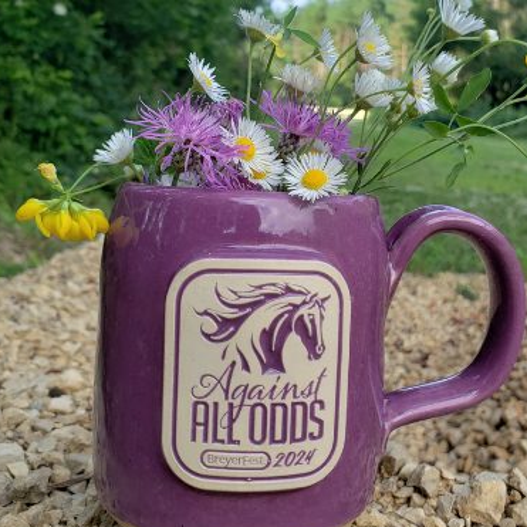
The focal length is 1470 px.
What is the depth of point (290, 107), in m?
0.461
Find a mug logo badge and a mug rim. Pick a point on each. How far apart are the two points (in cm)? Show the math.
Mug logo badge: pixel (256, 372), depth ≈ 43.6 cm
Mug rim: pixel (249, 193), depth ≈ 43.7 cm
Gap across the image ≈ 5.3 cm
Depth gap = 43.7 - 43.6 = 0.1 cm
Distance = √(gap across the image² + depth gap²) = √(5.3² + 0.1²) = 5.3 cm
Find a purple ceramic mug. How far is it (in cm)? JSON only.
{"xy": [264, 364], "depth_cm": 43.6}
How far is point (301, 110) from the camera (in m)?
0.463
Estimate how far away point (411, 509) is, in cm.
53.2
